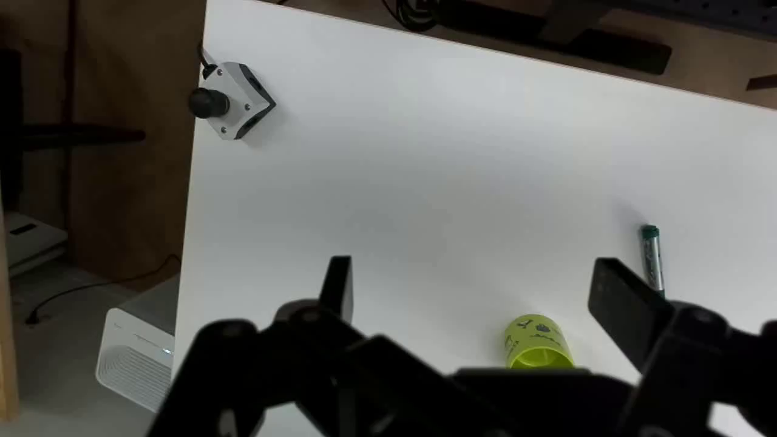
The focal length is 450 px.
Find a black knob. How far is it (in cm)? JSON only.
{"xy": [208, 104], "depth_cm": 56.8}
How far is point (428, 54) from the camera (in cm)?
59.0
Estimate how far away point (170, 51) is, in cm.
155.2
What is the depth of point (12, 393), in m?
1.027
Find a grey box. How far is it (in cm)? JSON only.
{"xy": [240, 101], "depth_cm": 60.1}
